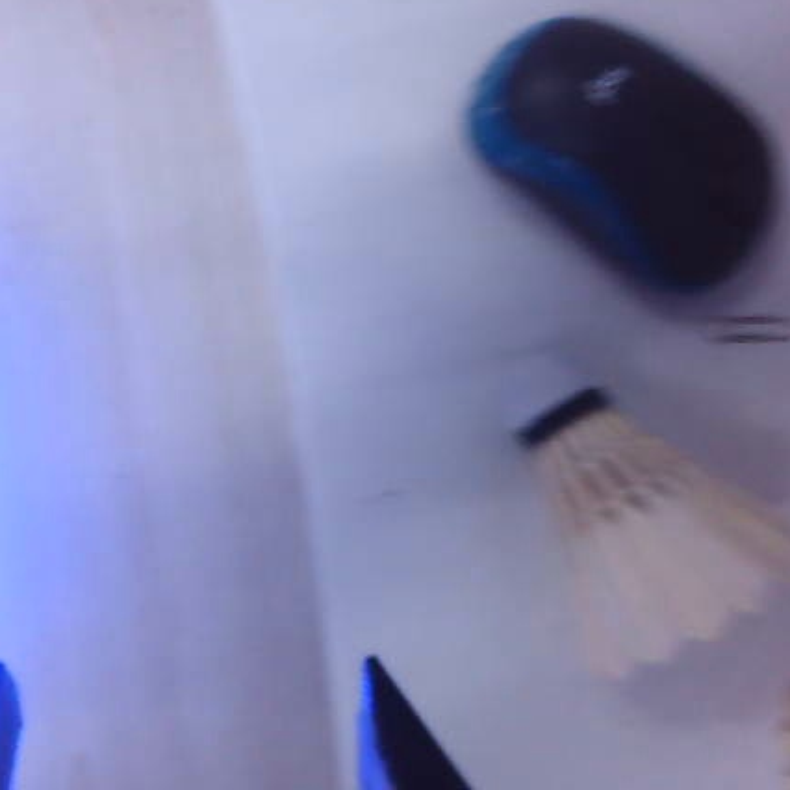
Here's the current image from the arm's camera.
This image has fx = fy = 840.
Along the camera's viewing axis, the mouse at (624, 140) is 238 mm out.
Straight-line range from the fingertips to the badminton ball at (640, 503): 171 mm.
Measured sideways from the fingers, the position of the mouse at (624, 140) is 104 mm to the right.
Looking through the wrist camera, the vertical separation between the gripper's forward line and the mouse at (624, 140) is 6 mm up.
